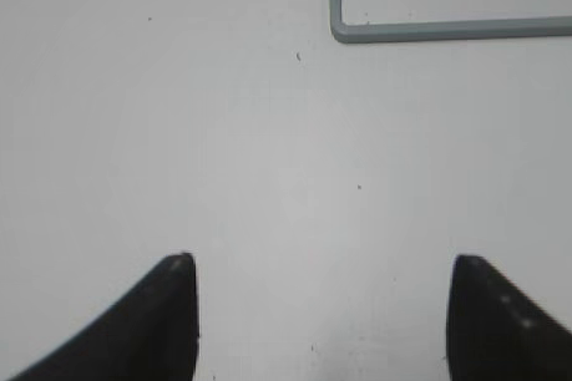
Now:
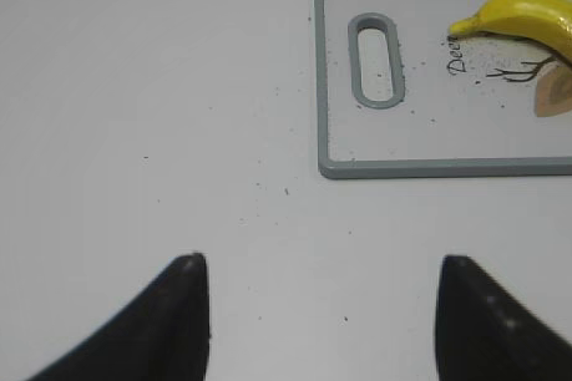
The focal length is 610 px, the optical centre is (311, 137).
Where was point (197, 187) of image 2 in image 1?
[204, 55]
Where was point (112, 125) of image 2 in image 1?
out of view
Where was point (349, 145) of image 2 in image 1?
[364, 5]
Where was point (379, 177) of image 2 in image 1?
[396, 42]
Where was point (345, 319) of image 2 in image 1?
[359, 194]
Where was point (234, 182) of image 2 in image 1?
[243, 49]
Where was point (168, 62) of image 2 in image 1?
out of view
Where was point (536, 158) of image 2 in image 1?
[567, 18]
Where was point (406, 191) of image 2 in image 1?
[424, 57]
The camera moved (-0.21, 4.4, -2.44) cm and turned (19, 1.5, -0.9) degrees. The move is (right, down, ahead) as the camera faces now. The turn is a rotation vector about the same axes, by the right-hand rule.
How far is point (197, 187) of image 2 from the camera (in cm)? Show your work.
In image 1: (204, 55)
Lens distortion: small
Corrected for the turn = (204, 55) rotated by (-19, -1.5, 0.9) degrees = (186, 258)
Shift in y = 258 - 187 = 71 px
Pixels from centre = 258 - 137 = 121 px
Depth = (focal length * move down - pixels from centre * move ahead) / shift = (610 * 4.4 - 121 * (-2.44)) / 71 = (2684 - (-295.24)) / 71 = 2979.24 / 71 = 42.0 cm
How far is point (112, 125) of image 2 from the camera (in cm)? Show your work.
In image 1: out of view, so can't triangulate
Depth by eye: about 45.9 cm
